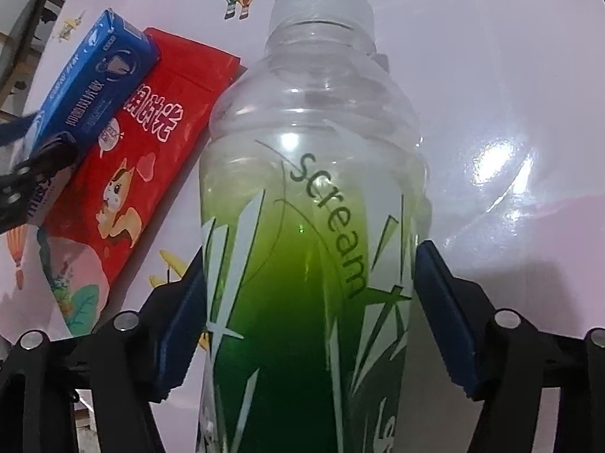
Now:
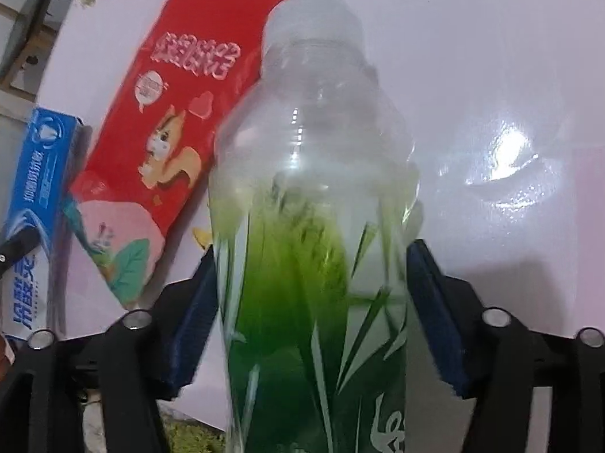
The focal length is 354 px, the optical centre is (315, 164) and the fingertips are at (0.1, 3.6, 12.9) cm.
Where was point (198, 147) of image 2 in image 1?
[140, 208]
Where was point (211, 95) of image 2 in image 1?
[154, 158]
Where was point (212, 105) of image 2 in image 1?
[153, 169]
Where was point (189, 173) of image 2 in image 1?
[131, 233]
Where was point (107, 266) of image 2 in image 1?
[66, 303]
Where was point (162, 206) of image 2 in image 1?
[109, 259]
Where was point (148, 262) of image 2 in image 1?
[97, 308]
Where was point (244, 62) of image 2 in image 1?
[185, 125]
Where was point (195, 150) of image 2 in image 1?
[137, 212]
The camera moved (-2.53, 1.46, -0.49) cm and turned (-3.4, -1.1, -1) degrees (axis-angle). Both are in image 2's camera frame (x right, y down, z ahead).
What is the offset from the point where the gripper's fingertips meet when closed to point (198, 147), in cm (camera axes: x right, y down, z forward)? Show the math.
Same point in image 1: (140, 208)
Lens distortion: too large to triangulate
Depth by eye ≈ 18.8 cm
Right of the camera ≈ -6.4 cm
Down from the camera ≈ -0.9 cm
Offset = (right, down, depth) - fingertips = (-6.4, -0.9, 18.8) - (0.1, 3.6, 12.9) = (-6.5, -4.5, 5.9) cm
Between the fingers? no
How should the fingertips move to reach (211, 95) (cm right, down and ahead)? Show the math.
Same point in image 1: (154, 158)
Lens distortion: too large to triangulate
Depth by eye ≈ 19.4 cm
Right of the camera ≈ -5.9 cm
Down from the camera ≈ -3.9 cm
Offset = (right, down, depth) - fingertips = (-5.9, -3.9, 19.4) - (0.1, 3.6, 12.9) = (-6.0, -7.5, 6.5) cm
Between the fingers? no
